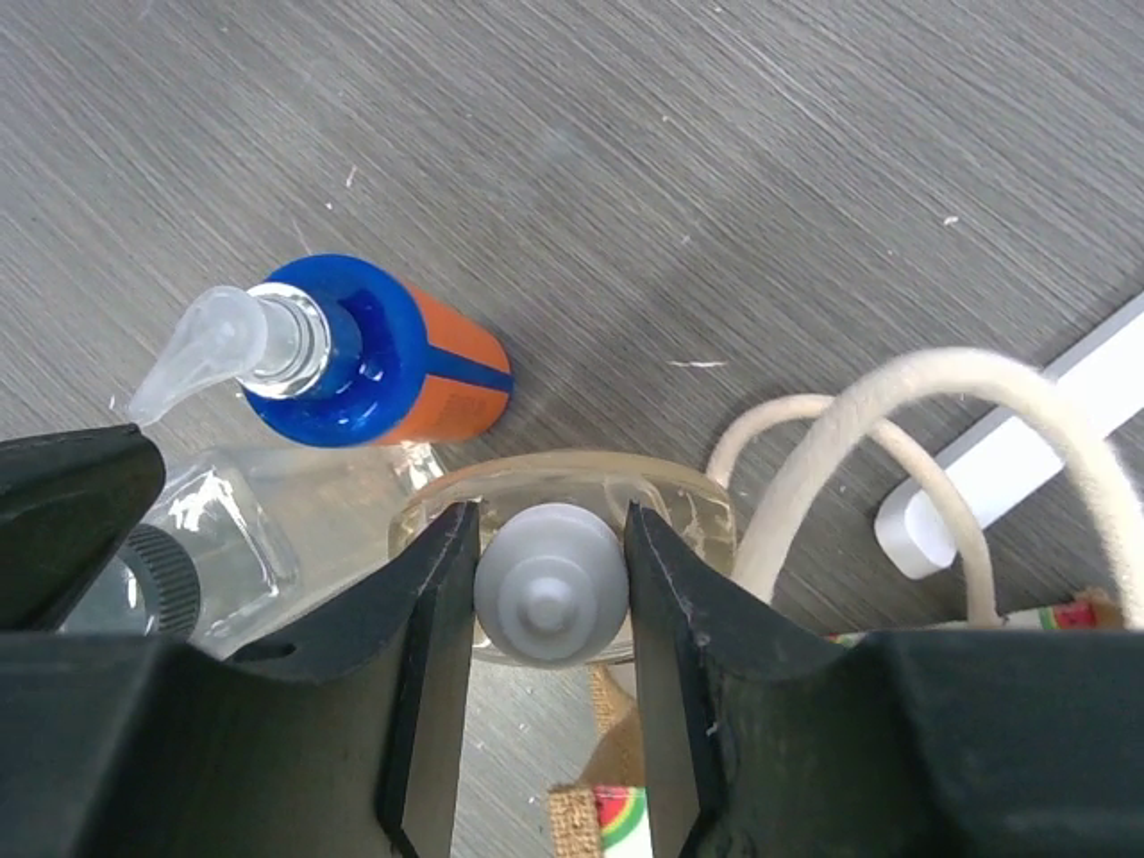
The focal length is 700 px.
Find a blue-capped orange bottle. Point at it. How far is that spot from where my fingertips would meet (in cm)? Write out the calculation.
Where the fingertips would meet: pixel (552, 521), depth: about 14.9 cm
Blue-capped orange bottle: pixel (344, 356), depth: about 17.7 cm
Forward = object depth - fingertip depth = 17.7 - 14.9 = 2.8 cm
Right of the fingertips: about -5.3 cm
Down from the fingertips: about -3.8 cm
Distance = sqrt(forward^2 + right^2 + down^2) = sqrt(2.8^2 + (-5.3)^2 + (-3.8)^2) = 7.1 cm
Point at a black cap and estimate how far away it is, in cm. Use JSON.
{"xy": [161, 563], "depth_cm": 15.9}
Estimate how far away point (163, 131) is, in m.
0.346
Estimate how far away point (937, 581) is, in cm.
30.0
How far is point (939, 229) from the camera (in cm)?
29.9
